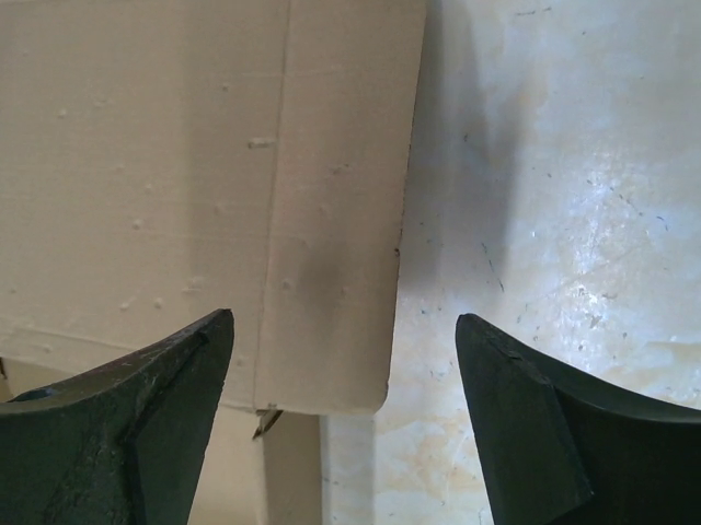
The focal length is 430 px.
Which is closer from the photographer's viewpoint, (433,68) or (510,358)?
(510,358)

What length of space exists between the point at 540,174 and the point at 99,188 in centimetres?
19.0

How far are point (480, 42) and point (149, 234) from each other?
154 mm

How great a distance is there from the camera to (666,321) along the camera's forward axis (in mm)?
176

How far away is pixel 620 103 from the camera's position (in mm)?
157

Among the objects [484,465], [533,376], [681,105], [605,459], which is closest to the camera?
[605,459]

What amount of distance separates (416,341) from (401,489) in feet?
0.32

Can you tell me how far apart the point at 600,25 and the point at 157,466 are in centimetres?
19.2

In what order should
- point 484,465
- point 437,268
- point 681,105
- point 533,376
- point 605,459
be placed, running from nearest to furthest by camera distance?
1. point 605,459
2. point 533,376
3. point 484,465
4. point 681,105
5. point 437,268

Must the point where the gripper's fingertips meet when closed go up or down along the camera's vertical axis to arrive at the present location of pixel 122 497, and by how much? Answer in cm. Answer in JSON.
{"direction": "down", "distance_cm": 2.2}

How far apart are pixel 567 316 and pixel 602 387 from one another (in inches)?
4.45

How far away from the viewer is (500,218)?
18.2 centimetres

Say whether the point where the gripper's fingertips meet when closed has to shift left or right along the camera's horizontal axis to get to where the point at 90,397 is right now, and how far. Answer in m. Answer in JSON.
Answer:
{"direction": "left", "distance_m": 0.040}

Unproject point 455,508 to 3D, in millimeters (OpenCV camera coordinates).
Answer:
(59, 137, 240)

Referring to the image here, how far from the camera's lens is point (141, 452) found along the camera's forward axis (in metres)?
0.08

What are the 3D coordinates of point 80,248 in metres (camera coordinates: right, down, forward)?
(-0.122, -0.008, 0.193)

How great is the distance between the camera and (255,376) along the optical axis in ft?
0.53

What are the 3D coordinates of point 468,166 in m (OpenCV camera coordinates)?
(0.049, -0.041, 0.179)

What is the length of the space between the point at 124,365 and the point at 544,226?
160 mm

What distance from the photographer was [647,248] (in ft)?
0.56

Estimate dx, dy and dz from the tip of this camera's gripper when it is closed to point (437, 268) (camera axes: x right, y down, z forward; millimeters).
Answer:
(44, -19, 48)

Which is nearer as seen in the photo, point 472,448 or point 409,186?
point 409,186

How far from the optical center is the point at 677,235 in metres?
0.17

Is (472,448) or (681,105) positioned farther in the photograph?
(472,448)

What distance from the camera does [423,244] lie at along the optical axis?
19.6cm

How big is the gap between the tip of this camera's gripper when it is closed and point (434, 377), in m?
0.09

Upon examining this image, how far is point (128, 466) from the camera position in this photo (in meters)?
0.08
